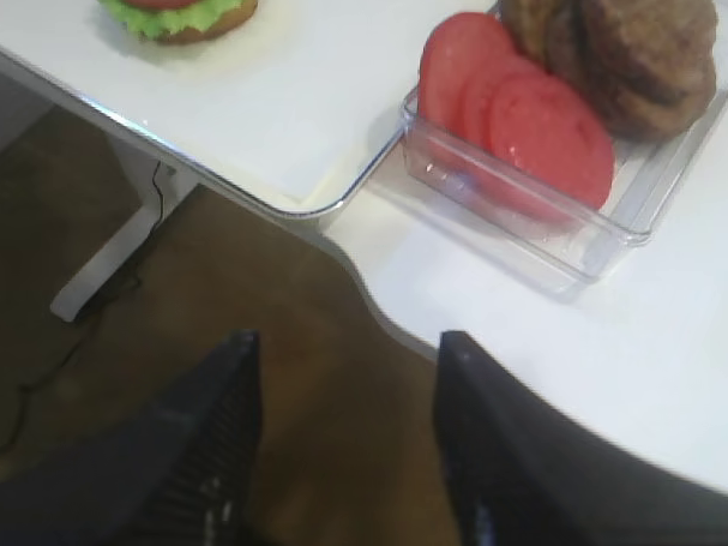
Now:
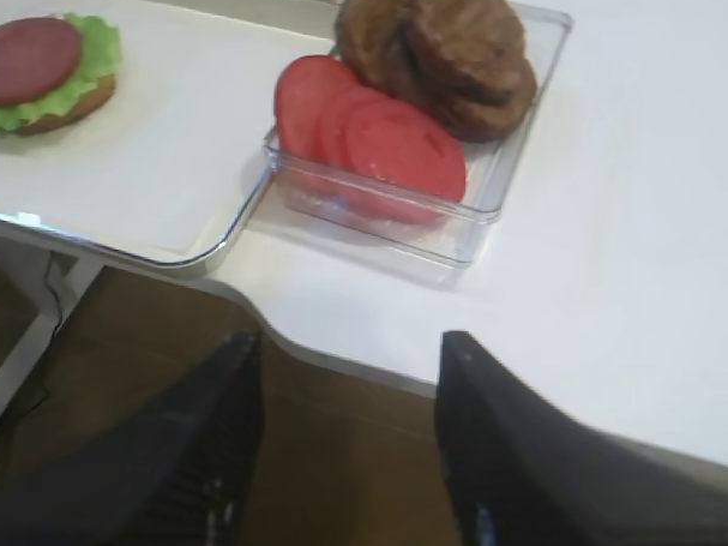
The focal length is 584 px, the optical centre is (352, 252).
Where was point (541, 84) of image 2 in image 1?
[724, 90]
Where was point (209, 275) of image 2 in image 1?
[319, 230]
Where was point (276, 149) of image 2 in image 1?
[414, 112]
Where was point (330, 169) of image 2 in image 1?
[466, 145]
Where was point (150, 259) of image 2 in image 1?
[263, 202]
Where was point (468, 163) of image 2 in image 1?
[617, 165]
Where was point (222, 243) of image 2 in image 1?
[340, 202]
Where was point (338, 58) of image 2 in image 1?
[498, 17]
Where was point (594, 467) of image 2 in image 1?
on the gripper
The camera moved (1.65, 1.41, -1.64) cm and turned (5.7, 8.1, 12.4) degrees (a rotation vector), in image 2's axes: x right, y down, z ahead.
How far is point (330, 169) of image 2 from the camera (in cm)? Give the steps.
Same point in image 1: (466, 145)
Lens distortion: small
Corrected for the turn = (466, 145) rotated by (-5.7, -8.1, -12.4) degrees = (363, 192)
Shift in x = 363 - 330 = 33 px
Pixels from centre = 363 - 352 = 11 px
Depth = (focal length * move right - pixels from centre * move ahead) / shift = (584 * 1.65 - 11 * (-1.64)) / 33 = (963.6 - (-18.04)) / 33 = 981.64 / 33 = 29.7 cm
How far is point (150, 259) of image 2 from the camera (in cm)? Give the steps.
Same point in image 1: (263, 202)
Lens distortion: small
Corrected for the turn = (263, 202) rotated by (-5.7, -8.1, -12.4) degrees = (174, 289)
Shift in y = 289 - 259 = 30 px
Pixels from centre = 289 - 252 = 37 px
Depth = (focal length * move down - pixels from centre * move ahead) / shift = (584 * 1.41 - 37 * (-1.64)) / 30 = (823.44 - (-60.68)) / 30 = 884.12 / 30 = 29.5 cm
